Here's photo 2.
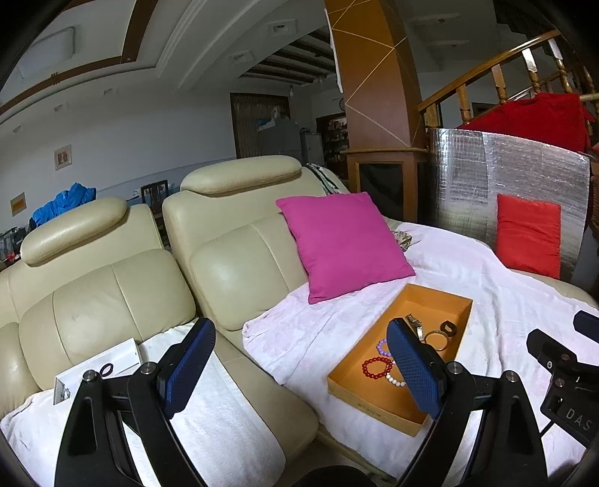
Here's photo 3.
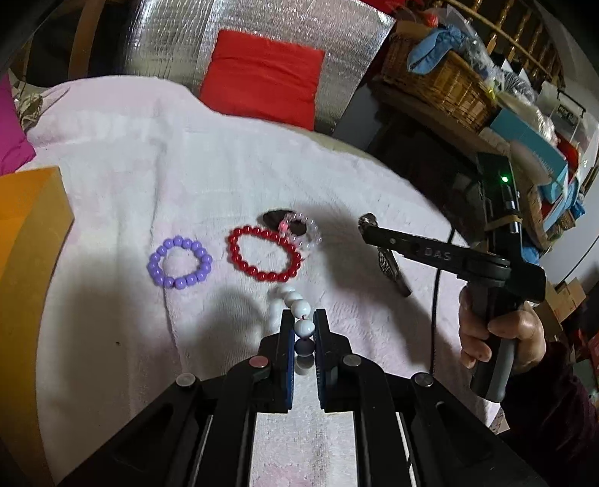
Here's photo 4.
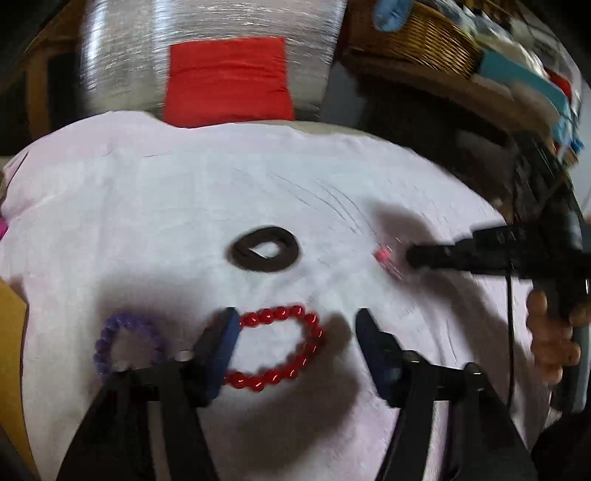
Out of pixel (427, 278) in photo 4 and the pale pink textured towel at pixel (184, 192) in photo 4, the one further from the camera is the pale pink textured towel at pixel (184, 192) in photo 4.
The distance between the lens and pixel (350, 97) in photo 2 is 41 in.
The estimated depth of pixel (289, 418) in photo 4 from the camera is 4 in.
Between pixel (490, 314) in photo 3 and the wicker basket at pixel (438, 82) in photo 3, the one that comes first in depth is pixel (490, 314) in photo 3.
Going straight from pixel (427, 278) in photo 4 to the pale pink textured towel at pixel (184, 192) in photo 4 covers 10 in.
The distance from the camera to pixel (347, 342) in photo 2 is 20 in.
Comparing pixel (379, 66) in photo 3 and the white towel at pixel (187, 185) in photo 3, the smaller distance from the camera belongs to the white towel at pixel (187, 185) in photo 3.
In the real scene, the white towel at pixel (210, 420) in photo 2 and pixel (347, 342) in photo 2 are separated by 14 in, point to point.
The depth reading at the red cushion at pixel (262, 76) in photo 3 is 24 in.
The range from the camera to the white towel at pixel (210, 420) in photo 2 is 13 in.
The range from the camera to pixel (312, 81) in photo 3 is 28 in.
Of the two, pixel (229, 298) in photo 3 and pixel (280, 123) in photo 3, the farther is pixel (280, 123) in photo 3.
